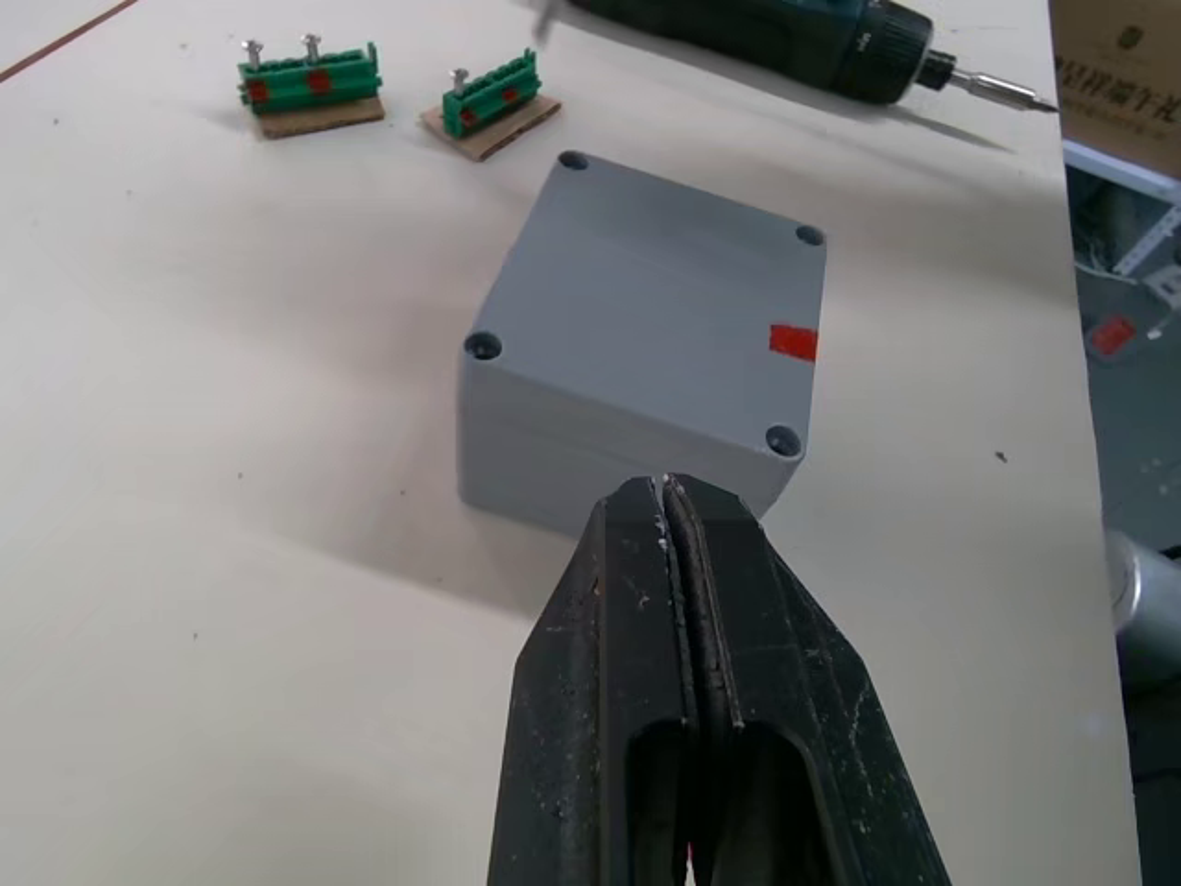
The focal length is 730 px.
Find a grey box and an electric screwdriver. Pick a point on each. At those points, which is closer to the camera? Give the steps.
Grey box: pixel (637, 346), depth ≈ 15.2 cm
Electric screwdriver: pixel (862, 50), depth ≈ 30.9 cm
Compare the depths: 15.2 < 30.9
Answer: grey box
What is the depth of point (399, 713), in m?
0.16
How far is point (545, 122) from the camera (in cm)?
28.7
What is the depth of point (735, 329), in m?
0.16
